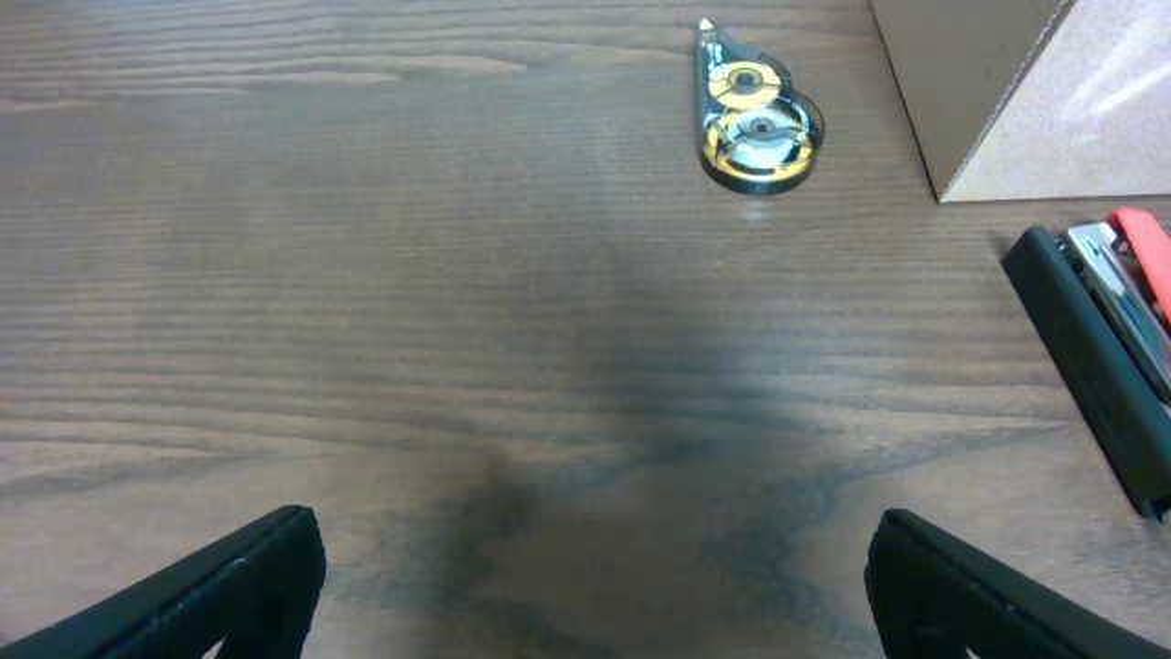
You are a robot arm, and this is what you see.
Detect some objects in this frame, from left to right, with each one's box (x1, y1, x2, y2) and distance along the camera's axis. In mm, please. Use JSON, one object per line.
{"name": "cardboard box", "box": [871, 0, 1171, 201], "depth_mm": 175}
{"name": "black stapler", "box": [1003, 209, 1171, 520], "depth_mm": 178}

